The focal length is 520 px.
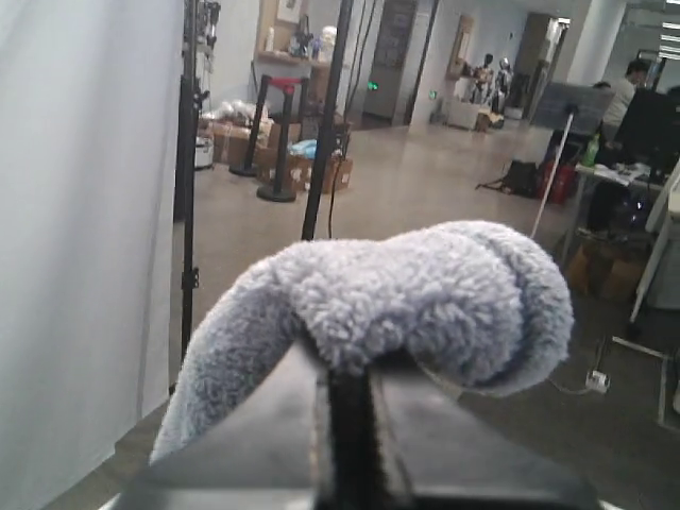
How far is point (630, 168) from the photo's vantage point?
3379mm

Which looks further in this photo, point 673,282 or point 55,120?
point 673,282

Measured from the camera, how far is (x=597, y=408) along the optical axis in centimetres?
225.4

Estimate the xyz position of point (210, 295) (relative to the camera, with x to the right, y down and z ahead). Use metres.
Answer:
(-0.575, 0.293, 2.375)

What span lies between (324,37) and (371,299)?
3.781 m

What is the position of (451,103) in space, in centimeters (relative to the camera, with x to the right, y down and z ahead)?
(112.8, -127.1, 522.3)

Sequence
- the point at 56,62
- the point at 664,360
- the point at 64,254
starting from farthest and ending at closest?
1. the point at 664,360
2. the point at 64,254
3. the point at 56,62

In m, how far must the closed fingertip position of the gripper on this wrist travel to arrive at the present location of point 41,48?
0.902

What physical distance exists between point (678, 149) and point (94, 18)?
3.435 metres

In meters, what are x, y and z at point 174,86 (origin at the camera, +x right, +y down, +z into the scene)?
(-0.347, -0.308, 1.122)

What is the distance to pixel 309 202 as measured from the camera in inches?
56.84

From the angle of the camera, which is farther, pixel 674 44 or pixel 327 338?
pixel 674 44

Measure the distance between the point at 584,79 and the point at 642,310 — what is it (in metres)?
2.348

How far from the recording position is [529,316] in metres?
0.111

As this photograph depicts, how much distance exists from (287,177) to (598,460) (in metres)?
2.623

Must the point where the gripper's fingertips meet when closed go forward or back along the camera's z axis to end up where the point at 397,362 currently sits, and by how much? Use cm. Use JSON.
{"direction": "back", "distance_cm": 2.9}

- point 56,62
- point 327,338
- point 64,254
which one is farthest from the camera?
point 64,254

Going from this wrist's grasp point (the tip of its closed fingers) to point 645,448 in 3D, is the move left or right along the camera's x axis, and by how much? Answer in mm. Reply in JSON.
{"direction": "right", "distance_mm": 1197}

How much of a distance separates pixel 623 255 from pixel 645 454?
163.5cm

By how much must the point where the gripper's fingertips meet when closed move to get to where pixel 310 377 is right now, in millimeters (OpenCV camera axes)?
(-6, -8, -35)

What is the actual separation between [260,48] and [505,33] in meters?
2.628

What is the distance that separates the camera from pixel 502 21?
193.04 inches

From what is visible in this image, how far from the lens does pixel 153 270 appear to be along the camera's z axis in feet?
4.223

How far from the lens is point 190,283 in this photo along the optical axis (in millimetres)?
1165

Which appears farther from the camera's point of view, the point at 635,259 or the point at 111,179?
the point at 635,259

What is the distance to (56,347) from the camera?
110.0cm

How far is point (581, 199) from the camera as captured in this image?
3586 millimetres
